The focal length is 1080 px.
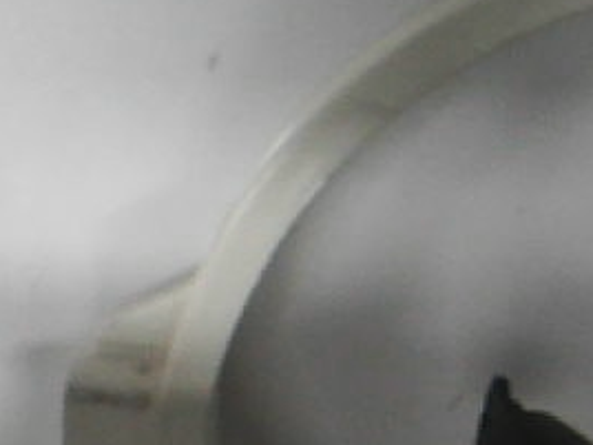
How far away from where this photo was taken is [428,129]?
131 mm

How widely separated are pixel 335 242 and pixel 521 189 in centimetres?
2.3

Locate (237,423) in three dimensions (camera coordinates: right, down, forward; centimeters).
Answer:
(-0.7, 2.5, 13.5)

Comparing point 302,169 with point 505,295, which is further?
point 505,295

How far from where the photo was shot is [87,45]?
0.129 m

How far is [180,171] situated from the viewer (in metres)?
0.132

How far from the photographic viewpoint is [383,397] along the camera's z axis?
137 mm

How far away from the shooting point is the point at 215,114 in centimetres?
13.0

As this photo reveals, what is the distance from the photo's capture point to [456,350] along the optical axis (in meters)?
0.136

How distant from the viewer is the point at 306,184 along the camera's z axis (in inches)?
4.52

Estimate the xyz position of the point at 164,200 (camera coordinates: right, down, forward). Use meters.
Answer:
(-0.016, -0.003, 0.133)

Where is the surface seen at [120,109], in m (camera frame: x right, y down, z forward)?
(-0.021, -0.014, 0.131)

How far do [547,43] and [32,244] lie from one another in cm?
6.7

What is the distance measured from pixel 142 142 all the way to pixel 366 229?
0.029m

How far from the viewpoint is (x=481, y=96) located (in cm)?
13.0

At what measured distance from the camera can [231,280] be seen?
0.116 metres

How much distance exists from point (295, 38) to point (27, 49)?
0.032 m

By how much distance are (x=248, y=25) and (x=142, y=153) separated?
2.0 centimetres
